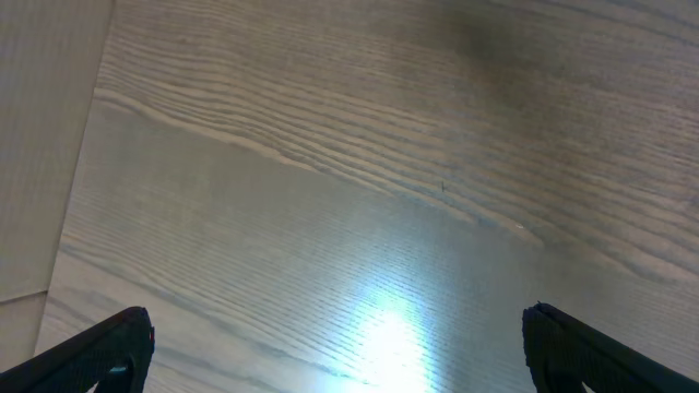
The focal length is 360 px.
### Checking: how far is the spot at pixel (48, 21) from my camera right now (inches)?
The spot at pixel (48, 21) sits about 14.2 in away.

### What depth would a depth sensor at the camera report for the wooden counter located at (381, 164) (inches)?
Maybe 13.5 in.

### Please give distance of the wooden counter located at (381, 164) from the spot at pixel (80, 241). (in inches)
About 15.0 in, straight-line.

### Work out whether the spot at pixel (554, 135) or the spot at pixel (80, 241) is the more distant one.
The spot at pixel (80, 241) is the farther one.

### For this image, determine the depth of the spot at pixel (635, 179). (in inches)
The spot at pixel (635, 179) sits about 11.6 in away.

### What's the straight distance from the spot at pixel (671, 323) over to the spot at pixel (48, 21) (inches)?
roughly 25.5 in

